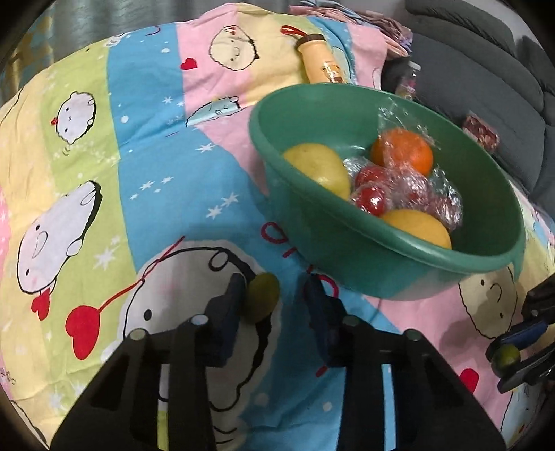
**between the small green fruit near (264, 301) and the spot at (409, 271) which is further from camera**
The small green fruit near (264, 301)

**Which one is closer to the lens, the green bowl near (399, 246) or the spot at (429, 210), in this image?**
The green bowl near (399, 246)

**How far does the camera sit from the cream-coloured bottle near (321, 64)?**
304 millimetres

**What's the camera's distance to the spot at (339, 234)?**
79 millimetres

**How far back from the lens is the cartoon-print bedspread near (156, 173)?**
192 millimetres

